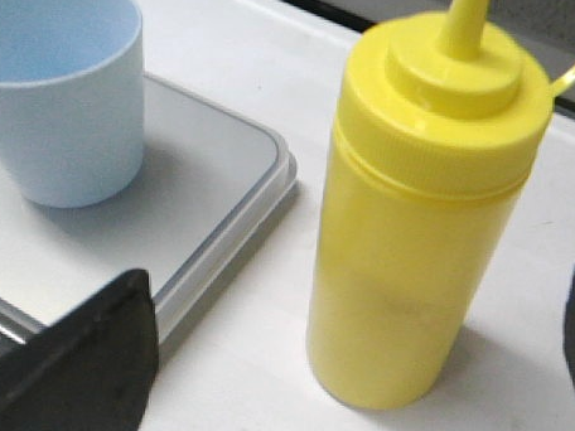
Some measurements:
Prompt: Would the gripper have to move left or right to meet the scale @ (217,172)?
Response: left

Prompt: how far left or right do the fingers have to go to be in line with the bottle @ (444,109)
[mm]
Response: right by 19

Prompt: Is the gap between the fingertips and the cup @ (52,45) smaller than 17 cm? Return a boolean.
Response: False

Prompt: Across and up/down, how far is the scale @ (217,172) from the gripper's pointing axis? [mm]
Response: left by 75, down by 50

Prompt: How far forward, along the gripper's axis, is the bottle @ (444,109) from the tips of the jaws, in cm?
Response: 5.7

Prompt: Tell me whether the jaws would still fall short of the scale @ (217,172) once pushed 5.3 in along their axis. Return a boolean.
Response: True

